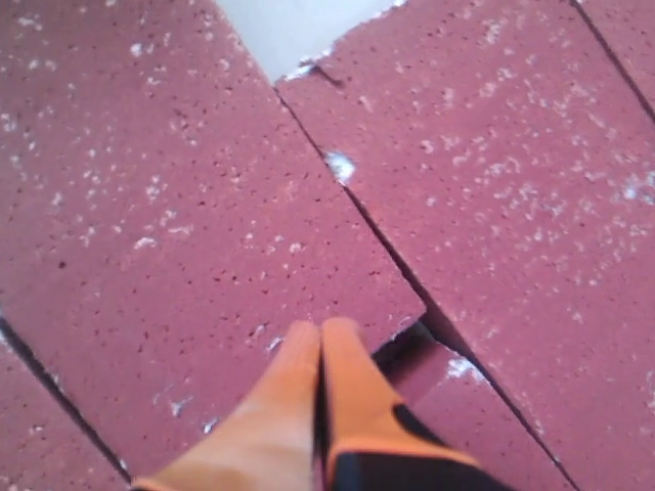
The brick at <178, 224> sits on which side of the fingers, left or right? left
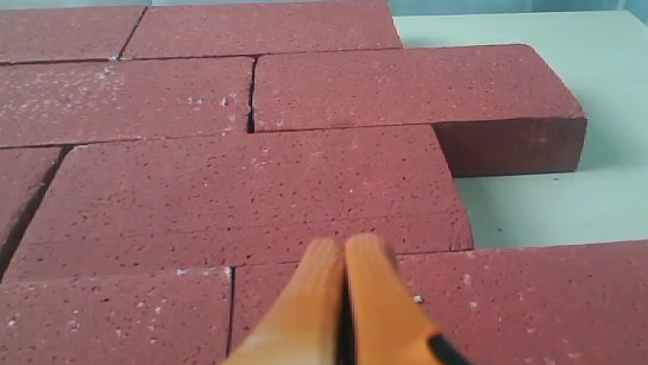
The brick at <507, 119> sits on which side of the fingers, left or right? right
